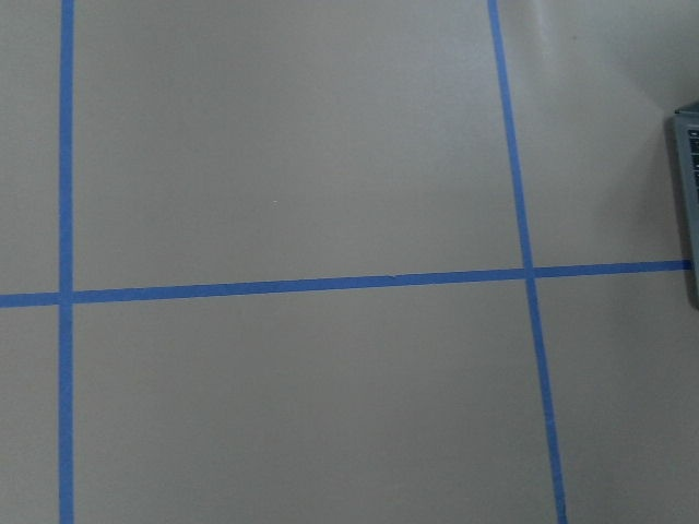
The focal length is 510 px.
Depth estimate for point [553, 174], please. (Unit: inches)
around 19.7 inches
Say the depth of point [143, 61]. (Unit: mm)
around 440 millimetres
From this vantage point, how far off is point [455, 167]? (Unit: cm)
around 48.1 centimetres
